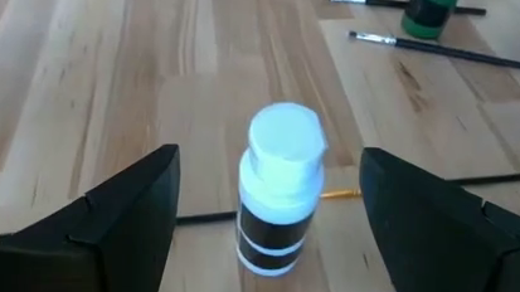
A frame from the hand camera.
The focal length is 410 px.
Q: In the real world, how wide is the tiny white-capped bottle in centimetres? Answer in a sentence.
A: I'd estimate 3.0 centimeters.
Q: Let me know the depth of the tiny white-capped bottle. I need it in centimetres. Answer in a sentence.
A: It's roughly 13.9 centimeters from the lens.
